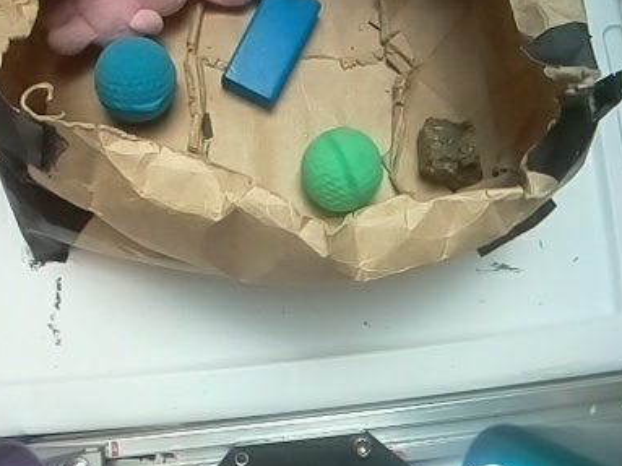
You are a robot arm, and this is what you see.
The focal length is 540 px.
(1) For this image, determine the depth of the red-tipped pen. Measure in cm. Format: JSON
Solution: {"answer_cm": null}
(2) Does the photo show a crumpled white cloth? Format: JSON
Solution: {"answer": false}
(3) Can you tell how far the blue block is from the camera? Measure in cm. Format: JSON
Solution: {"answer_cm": 27.3}
(4) What's the depth to the teal-blue ball? Measure in cm. Format: JSON
Solution: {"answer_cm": 24.2}
(5) How far from the camera would you say the brown rock is? Measure in cm. Format: JSON
Solution: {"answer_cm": 26.7}
